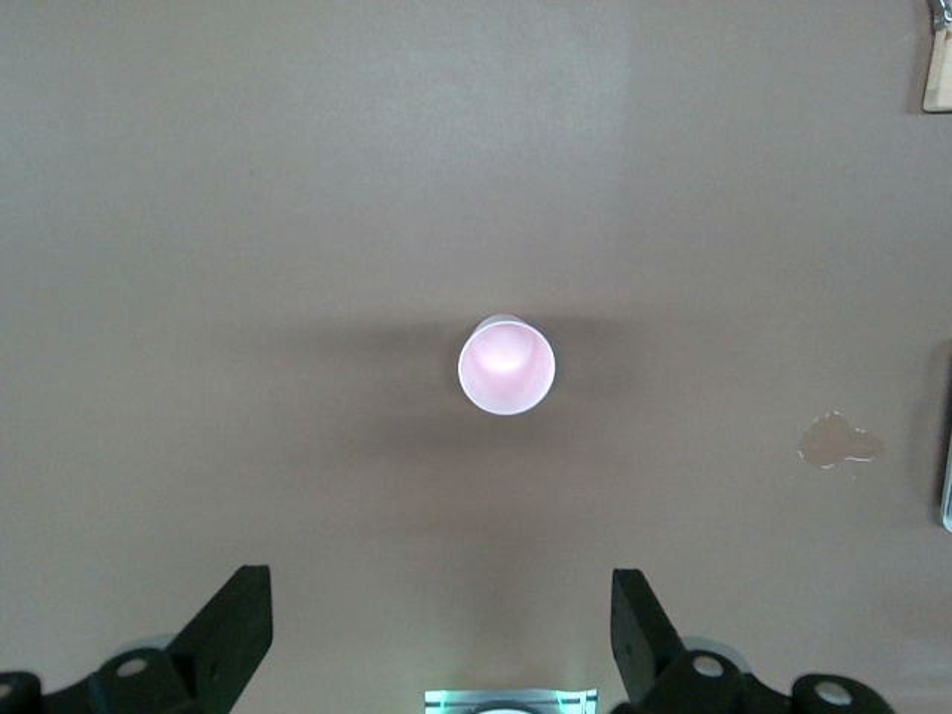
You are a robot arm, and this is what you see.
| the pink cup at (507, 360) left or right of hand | right |
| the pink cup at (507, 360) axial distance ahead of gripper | 14.7 in |
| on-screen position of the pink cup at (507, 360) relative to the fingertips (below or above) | above |
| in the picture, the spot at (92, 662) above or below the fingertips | below |
